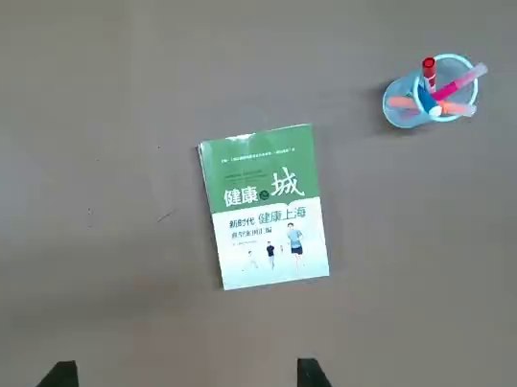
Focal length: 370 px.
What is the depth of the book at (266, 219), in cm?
59.0
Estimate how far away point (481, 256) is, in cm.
64.2
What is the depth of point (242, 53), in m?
0.59
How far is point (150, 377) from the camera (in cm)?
66.6
